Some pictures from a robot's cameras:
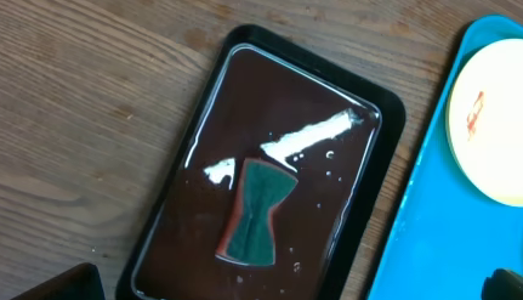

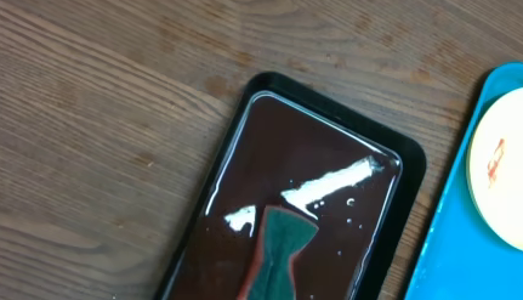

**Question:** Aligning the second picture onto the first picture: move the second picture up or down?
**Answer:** Up.

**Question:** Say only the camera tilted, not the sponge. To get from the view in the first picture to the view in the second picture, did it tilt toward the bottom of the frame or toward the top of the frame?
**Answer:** Toward the top of the frame.

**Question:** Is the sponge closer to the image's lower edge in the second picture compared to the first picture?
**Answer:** Yes.

